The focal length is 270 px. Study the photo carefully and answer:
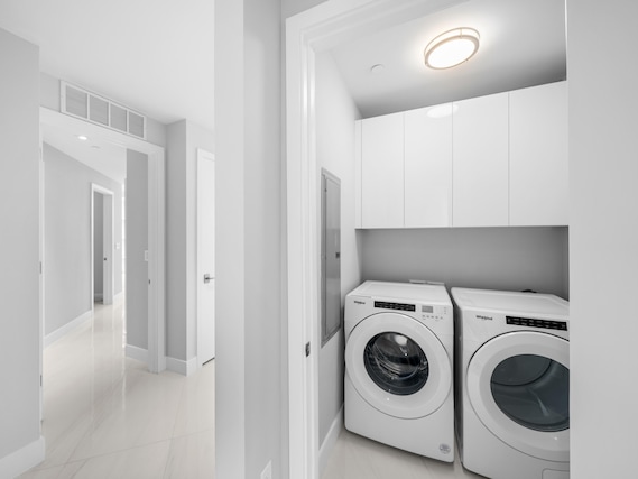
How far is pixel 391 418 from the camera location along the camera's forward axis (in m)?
1.72

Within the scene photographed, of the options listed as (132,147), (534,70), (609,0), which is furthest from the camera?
(132,147)

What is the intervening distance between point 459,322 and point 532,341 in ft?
1.25

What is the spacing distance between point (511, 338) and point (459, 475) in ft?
2.87

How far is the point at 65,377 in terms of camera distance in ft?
8.00

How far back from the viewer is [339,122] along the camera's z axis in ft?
6.20

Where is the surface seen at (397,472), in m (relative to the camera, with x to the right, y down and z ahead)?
(0.45, 1.36, 1.59)

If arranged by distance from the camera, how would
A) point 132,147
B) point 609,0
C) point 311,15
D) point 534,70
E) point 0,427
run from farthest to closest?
point 132,147, point 534,70, point 0,427, point 311,15, point 609,0

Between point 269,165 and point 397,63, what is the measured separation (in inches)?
55.4

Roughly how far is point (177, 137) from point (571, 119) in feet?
9.45

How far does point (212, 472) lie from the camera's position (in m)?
1.52

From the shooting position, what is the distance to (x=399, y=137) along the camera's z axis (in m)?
2.17

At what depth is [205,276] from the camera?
277cm

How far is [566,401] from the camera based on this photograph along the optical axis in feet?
4.87

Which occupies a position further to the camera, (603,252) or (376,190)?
(376,190)

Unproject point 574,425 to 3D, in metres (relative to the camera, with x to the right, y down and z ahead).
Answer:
(0.64, 0.47, 0.71)

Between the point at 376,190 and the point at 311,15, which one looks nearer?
the point at 311,15

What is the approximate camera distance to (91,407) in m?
2.02

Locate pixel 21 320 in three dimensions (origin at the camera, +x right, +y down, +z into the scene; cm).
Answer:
(-171, 46, 148)

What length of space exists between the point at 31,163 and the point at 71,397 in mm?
1873

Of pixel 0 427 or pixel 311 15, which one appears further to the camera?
pixel 0 427

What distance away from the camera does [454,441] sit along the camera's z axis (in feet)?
5.89

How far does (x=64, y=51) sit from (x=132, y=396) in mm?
2537
